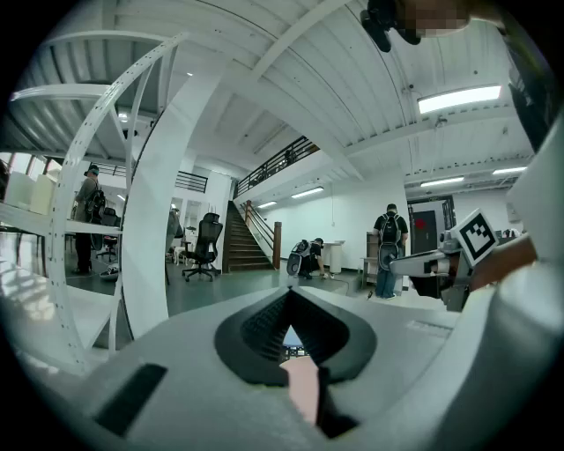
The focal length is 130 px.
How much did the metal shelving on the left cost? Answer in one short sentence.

I can't tell what the shelving cost from this photo.

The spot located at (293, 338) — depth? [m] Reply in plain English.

The depth is 0.44 metres.

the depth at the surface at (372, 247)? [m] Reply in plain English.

The camera is 2.87 metres from the surface at (372, 247).

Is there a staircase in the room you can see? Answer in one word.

Yes

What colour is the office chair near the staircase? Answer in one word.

Black

